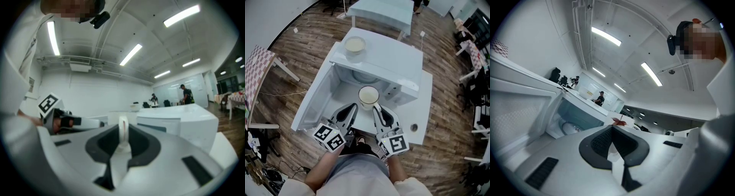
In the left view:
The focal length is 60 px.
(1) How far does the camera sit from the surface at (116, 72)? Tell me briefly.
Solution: From the viewpoint of this photo, the surface at (116, 72) is 3.45 m away.
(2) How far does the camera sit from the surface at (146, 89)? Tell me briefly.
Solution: From the viewpoint of this photo, the surface at (146, 89) is 5.13 m away.
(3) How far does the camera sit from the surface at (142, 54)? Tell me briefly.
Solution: From the viewpoint of this photo, the surface at (142, 54) is 2.82 m away.
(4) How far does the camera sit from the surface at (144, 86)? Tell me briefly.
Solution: From the viewpoint of this photo, the surface at (144, 86) is 5.10 m away.
